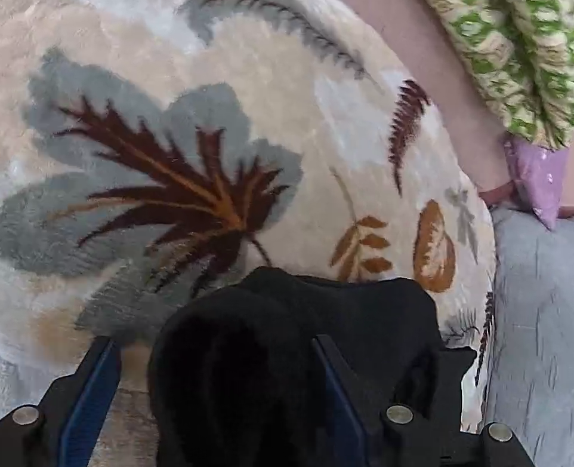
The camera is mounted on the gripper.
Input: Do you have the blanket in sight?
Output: Yes.
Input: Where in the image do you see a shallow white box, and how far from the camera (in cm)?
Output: Not in frame.
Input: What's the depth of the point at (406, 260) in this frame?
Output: 32.9 centimeters.
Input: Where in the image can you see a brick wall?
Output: No brick wall in view.
